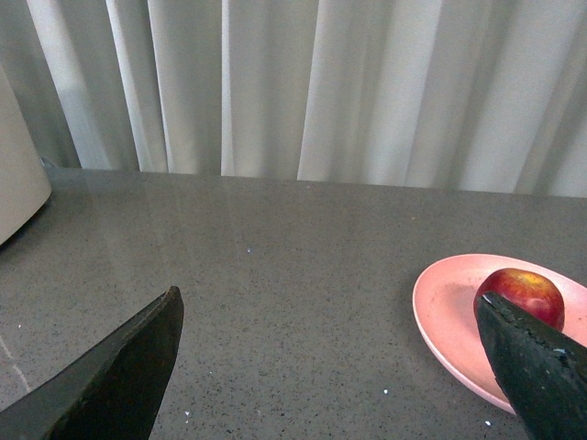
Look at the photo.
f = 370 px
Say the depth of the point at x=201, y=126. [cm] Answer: Roughly 71.8 centimetres
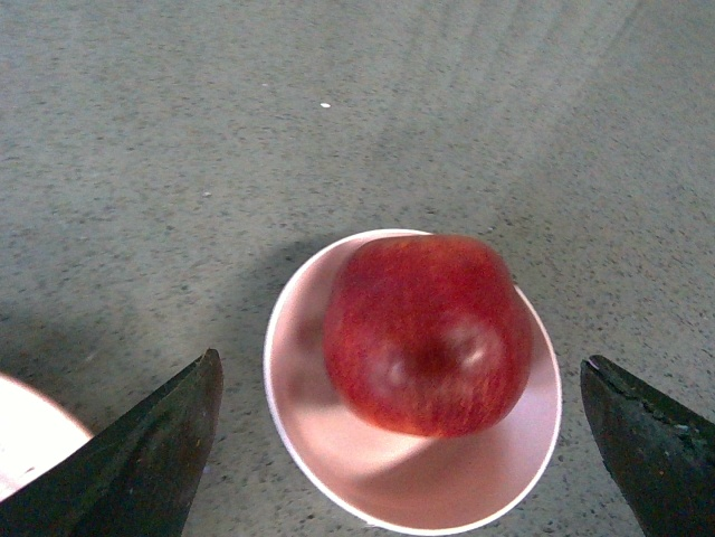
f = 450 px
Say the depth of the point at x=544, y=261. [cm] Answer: Roughly 26.9 centimetres
